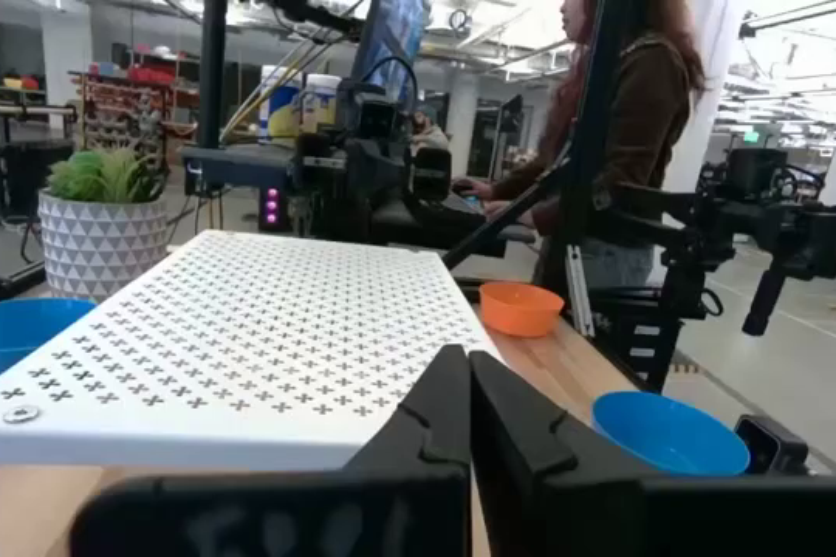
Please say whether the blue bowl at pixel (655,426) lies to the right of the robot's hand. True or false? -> true
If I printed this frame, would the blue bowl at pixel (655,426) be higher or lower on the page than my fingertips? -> lower
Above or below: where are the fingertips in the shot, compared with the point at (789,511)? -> above
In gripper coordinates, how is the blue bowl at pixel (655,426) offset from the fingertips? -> 19.7 cm to the right, 22.2 cm down, 28.7 cm forward
